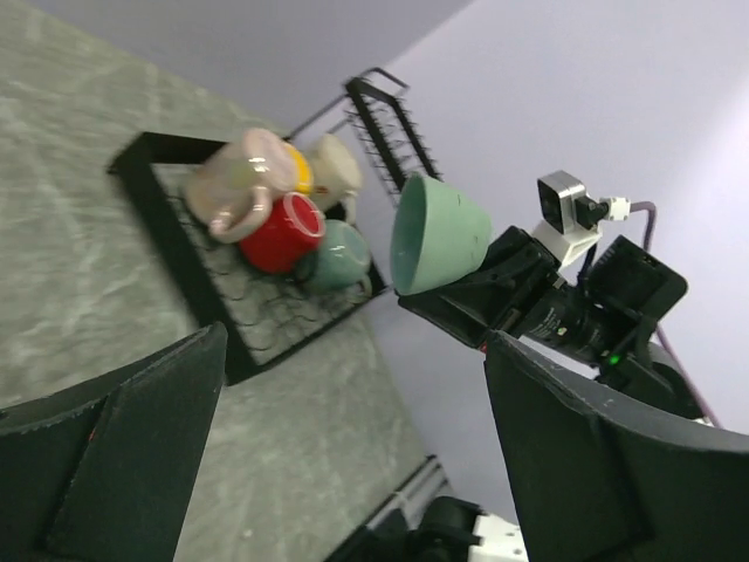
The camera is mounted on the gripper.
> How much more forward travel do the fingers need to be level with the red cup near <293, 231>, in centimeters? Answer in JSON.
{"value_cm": 33.8}
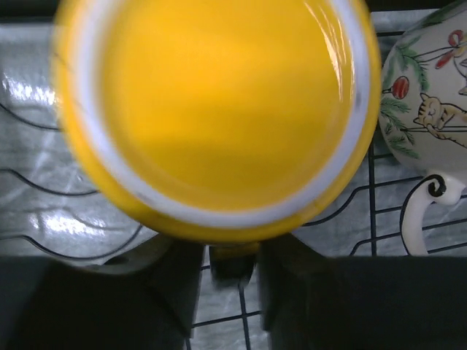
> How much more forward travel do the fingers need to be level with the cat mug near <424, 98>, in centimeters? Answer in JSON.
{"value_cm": 3.4}
